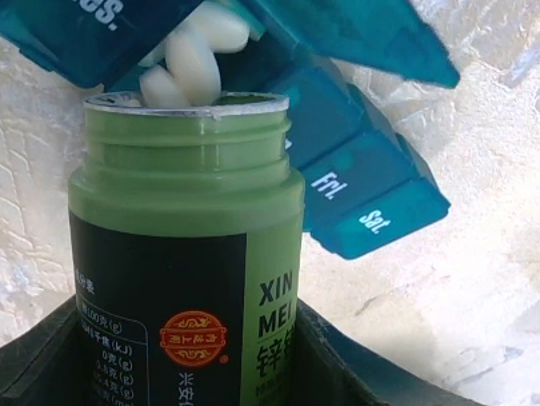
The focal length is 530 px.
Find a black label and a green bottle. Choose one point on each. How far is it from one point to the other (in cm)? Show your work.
Black label: at (160, 299), depth ≈ 9.6 cm
Green bottle: at (187, 196), depth ≈ 9.1 cm
Gap across the image ≈ 1.9 cm
Depth gap = 9.6 - 9.1 = 0.5 cm
Total distance = √(gap across the image² + depth gap²) = √(1.9² + 0.5²) = 2.0 cm
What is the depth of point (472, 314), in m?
0.293
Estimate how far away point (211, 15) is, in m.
0.108
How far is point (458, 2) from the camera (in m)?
0.137
